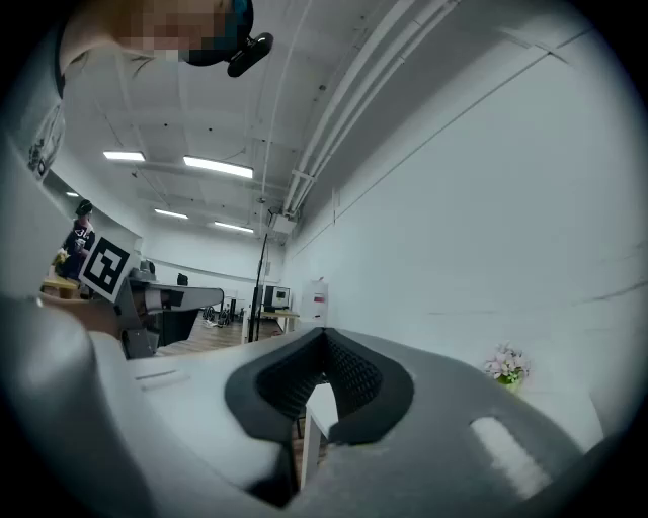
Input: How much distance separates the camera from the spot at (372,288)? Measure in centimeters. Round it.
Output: 111 centimeters from the camera.
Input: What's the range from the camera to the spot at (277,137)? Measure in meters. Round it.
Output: Depth: 2.05 meters.
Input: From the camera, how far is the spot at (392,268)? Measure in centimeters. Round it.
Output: Roughly 97 centimeters.
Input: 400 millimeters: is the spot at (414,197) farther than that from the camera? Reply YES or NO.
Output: YES.
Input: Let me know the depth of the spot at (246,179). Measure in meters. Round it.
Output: Depth: 2.88 meters.
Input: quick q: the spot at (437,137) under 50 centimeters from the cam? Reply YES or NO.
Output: NO.
